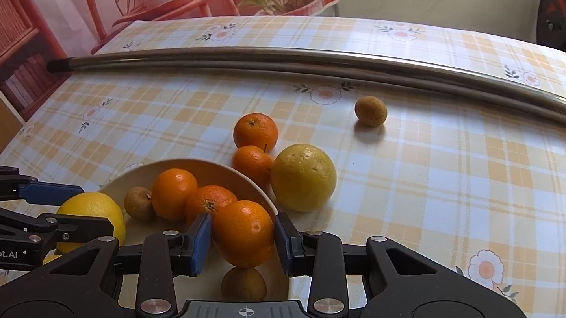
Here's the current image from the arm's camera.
Input: Which of these is closer to the viewer: the tan bowl or the orange seen at (242, 226)?
Output: the orange
Input: Does the width of the orange seen at (242, 226) exceed 7 cm?
Output: no
